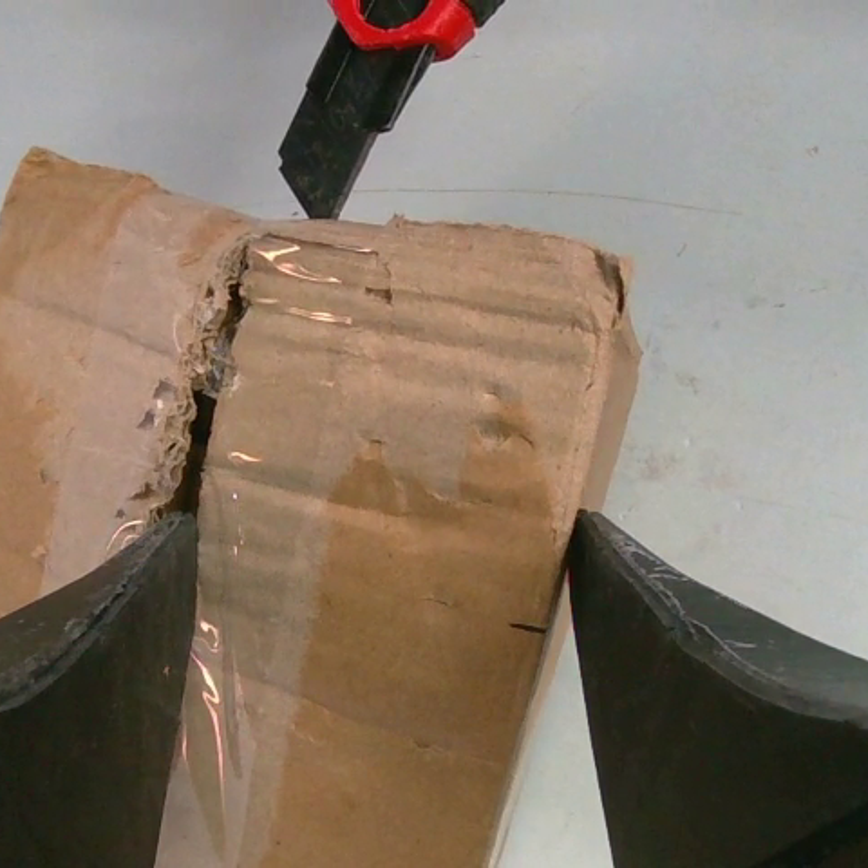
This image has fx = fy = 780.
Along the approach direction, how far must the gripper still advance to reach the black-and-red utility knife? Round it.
7 cm
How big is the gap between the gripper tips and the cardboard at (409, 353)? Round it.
4 cm
